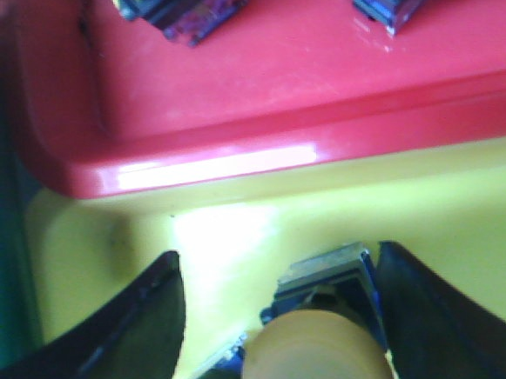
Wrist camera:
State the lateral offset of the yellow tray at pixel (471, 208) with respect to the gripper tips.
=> Looks like 7.4 cm to the right.
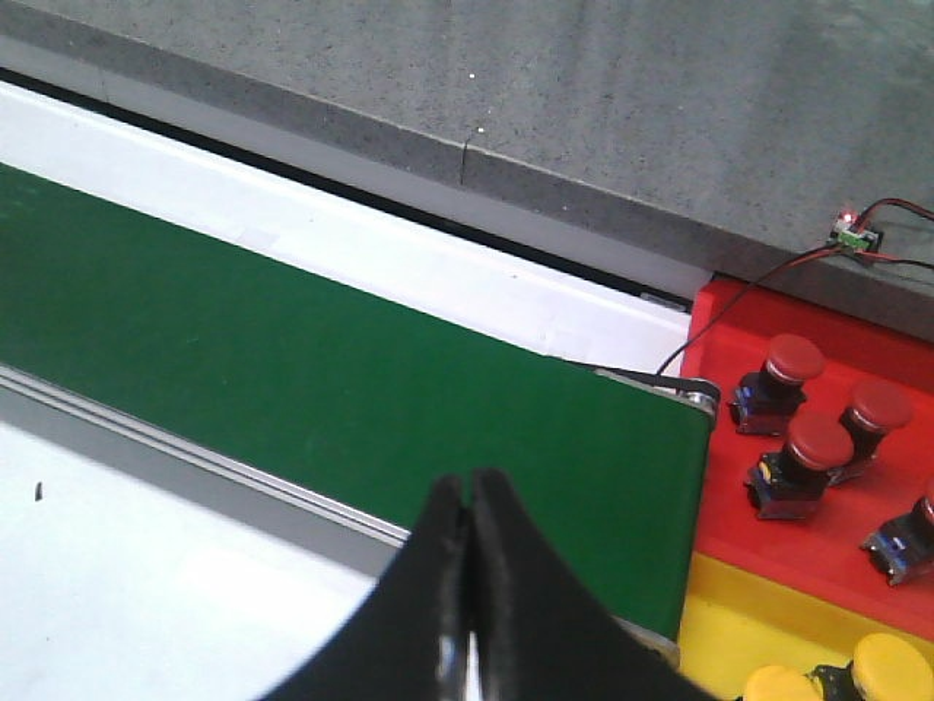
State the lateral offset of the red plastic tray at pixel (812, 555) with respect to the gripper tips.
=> Looks like 22.0 cm to the right.
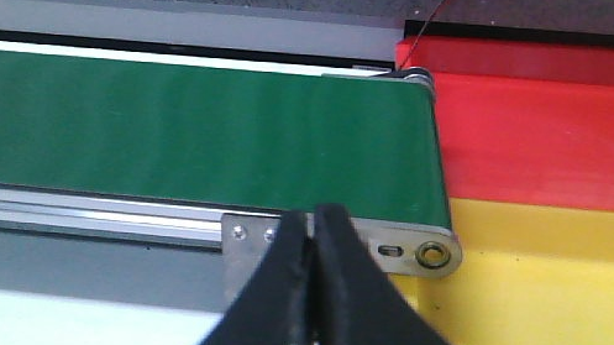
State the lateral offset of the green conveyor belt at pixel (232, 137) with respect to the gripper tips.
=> Looks like 4.7 cm to the left.
